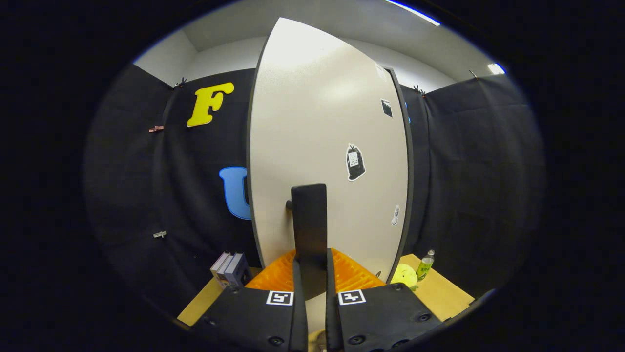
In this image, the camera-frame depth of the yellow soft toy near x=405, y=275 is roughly 0.437 metres.
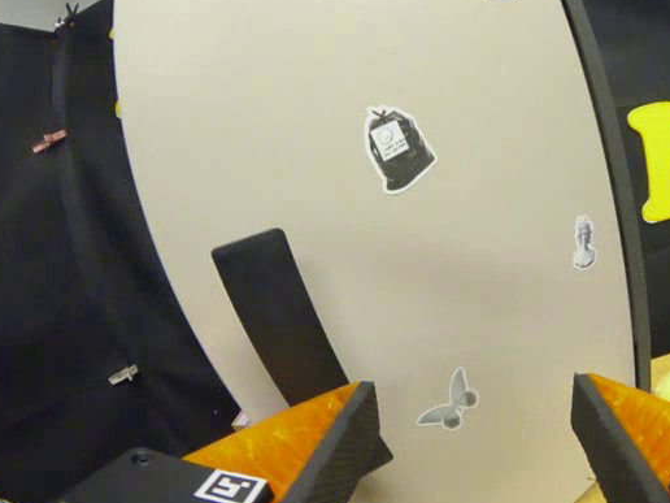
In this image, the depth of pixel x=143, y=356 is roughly 0.964 metres.
